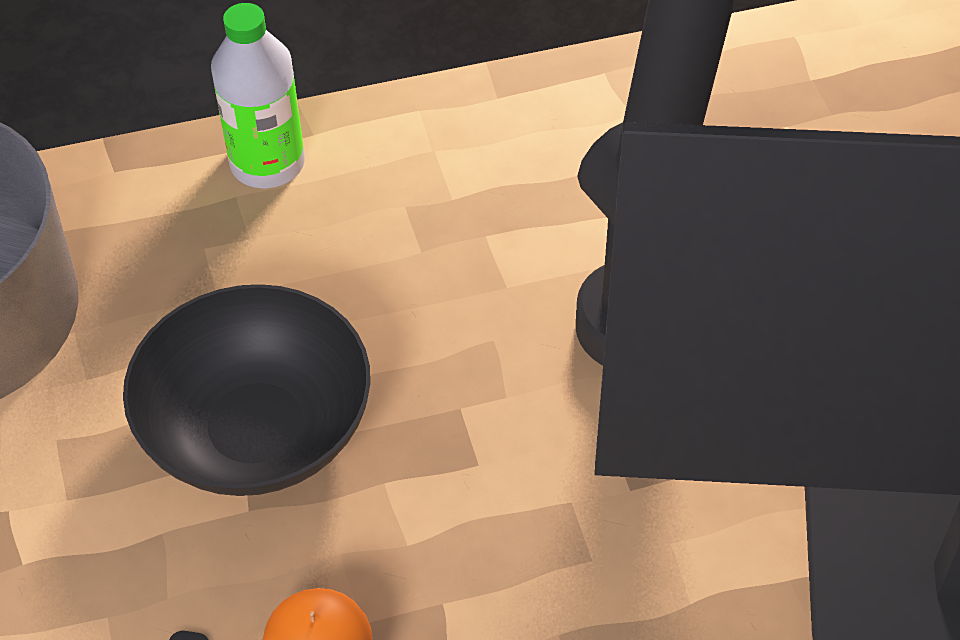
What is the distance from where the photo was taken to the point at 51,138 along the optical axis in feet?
8.551

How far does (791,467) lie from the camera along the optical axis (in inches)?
42.14

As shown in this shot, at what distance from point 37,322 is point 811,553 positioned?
0.568m

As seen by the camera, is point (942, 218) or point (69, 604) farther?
point (69, 604)

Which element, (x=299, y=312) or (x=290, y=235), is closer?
(x=299, y=312)

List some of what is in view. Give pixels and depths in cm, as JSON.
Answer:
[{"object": "bottle", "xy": [257, 101], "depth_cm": 129.1}]

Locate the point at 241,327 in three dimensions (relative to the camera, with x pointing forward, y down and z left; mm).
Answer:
(1255, 5, 175)

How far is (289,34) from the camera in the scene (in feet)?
8.974

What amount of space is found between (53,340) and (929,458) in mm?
630

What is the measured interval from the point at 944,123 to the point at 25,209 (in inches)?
29.16

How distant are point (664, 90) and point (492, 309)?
293 mm

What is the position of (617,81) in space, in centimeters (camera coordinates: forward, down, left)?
(143.6, -20.0, -11.5)

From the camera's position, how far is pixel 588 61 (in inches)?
57.11

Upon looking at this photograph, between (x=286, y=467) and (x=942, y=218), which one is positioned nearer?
(x=942, y=218)

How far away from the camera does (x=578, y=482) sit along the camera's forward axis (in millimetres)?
1203

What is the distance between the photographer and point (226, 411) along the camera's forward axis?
1.237m

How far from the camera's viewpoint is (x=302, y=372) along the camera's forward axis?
125.1 centimetres

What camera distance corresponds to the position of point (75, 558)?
1.171m
